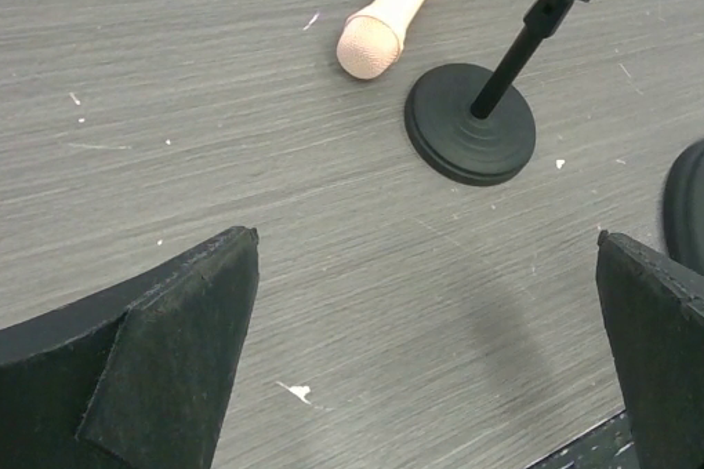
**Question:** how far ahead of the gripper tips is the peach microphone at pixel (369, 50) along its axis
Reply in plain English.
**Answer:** The along-axis distance from the fingertips to the peach microphone at pixel (369, 50) works out to 27.9 cm.

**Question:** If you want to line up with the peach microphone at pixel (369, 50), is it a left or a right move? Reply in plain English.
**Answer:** The peach microphone at pixel (369, 50) is positioned to the gripper's left.

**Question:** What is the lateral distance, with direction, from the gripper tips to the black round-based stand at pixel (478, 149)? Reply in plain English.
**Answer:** The lateral offset of the black round-based stand at pixel (478, 149) from the gripper fingertips is 3.6 cm right.

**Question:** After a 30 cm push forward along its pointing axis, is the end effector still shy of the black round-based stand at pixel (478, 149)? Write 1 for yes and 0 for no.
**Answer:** 0

